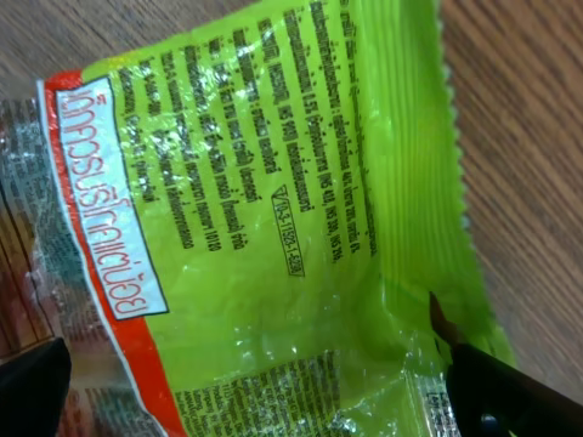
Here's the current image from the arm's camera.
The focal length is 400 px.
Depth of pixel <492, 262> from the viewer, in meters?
0.109m.
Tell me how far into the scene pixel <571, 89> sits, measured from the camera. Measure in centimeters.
Roughly 10.2cm.
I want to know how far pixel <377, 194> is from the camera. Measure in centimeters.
9.8cm or so.
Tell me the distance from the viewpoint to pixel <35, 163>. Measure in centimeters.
About 9.0cm.
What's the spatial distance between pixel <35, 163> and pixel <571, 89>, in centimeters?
That's roughly 13.3cm.
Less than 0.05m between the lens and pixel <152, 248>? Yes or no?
No.
